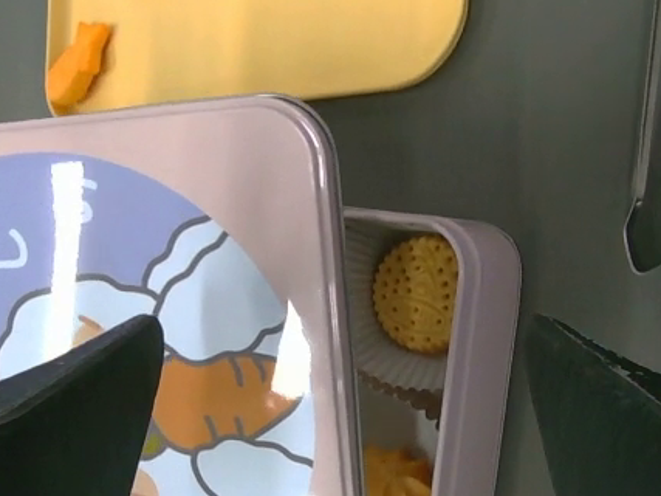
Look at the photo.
[request] Could you estimate how far point [638, 50] is from the camera?
(A) 22 centimetres
(B) 13 centimetres
[reply] (A)
[request] is the camera less than 28 centimetres away from point [67, 230]
(A) No
(B) Yes
[reply] (B)
[request] Point [638, 50] from point [434, 321], distance?
(A) 20 centimetres
(B) 13 centimetres
[reply] (B)
